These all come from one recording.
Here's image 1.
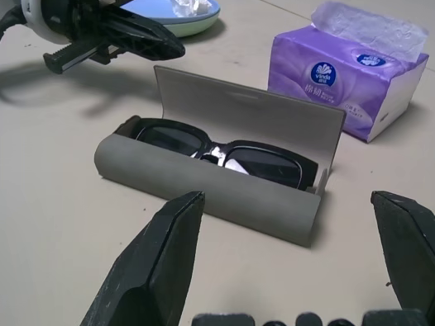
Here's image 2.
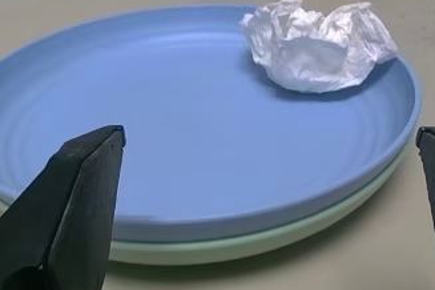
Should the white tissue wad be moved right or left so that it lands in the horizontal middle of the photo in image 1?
Left
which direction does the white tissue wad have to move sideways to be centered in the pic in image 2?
Left
